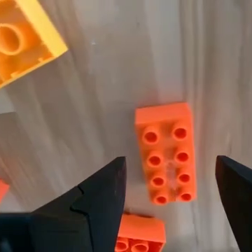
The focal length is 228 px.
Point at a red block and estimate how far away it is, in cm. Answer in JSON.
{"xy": [164, 143], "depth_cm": 13.1}
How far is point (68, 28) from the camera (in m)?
0.12
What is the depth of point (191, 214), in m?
0.19
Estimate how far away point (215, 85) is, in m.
0.14
